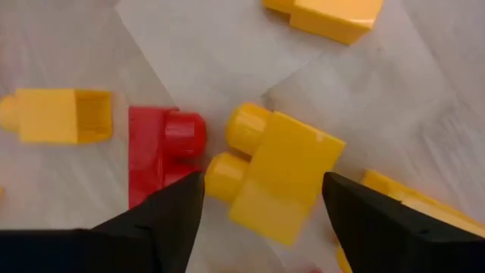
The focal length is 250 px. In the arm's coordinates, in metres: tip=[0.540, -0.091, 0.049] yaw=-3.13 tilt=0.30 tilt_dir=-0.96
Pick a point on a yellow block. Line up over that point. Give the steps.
Yellow block: at (280, 178)
Spot straight below the gripper: (269, 170)
Gap right in the picture ≈ 0.006 m
Gap up in the picture ≈ -0.004 m
Picture right, in the arm's axes = (cos(yaw), sin(yaw)) = (cos(-3.13), sin(-3.13)) = (-1.000, -0.012)
Picture up, in the arm's axes = (-sin(yaw), cos(yaw)) = (0.012, -1.000)
Move = gap right × picture right + gap up × picture up = 0.006 × (-1.000, -0.012) + (-0.004) × (0.012, -1.000) = (-0.006, 0.004) m
Goal = tip + move = (0.540, -0.091) + (-0.006, 0.004) = (0.534, -0.087) m
Length of the move = √((-0.006)² + 0.004²) = 0.007 m
Already lined up (within 0.02 m)? 0.007 < 0.02, so yes
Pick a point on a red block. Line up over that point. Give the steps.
Red block: at (163, 148)
Spot straight below the gripper: (269, 170)
Gap right in the picture ≈ -0.058 m
Gap up in the picture ≈ 0.010 m
Picture right, in the arm's axes = (cos(yaw), sin(yaw)) = (cos(-3.13), sin(-3.13)) = (-1.000, -0.012)
Picture up, in the arm's axes = (-sin(yaw), cos(yaw)) = (0.012, -1.000)
Move = gap right × picture right + gap up × picture up = -0.058 × (-1.000, -0.012) + 0.010 × (0.012, -1.000) = (0.058, -0.009) m
Goal = tip + move = (0.540, -0.091) + (0.058, -0.009) = (0.598, -0.100) m
Length of the move = √(0.058² + (-0.009)²) = 0.059 m
Already lined up (within 0.02 m)? 0.059 ≥ 0.02, so no
